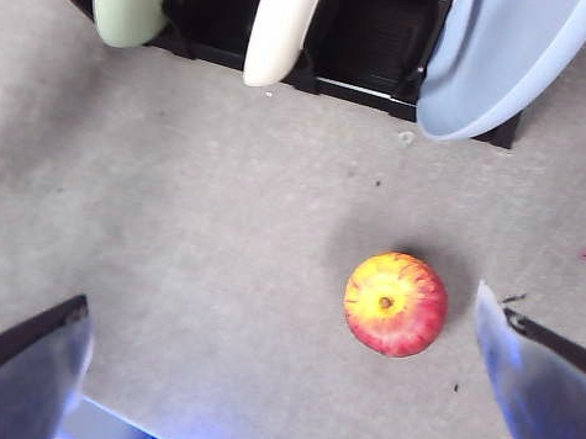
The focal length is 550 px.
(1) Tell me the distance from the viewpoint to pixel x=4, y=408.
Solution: 3.2 inches.
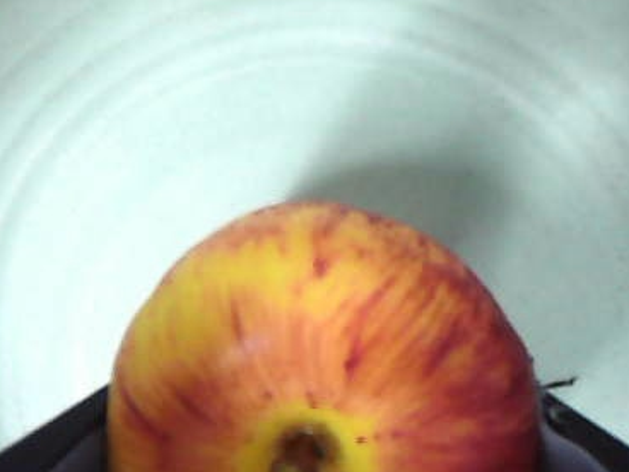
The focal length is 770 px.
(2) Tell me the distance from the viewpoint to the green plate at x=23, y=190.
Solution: 6.6 inches.
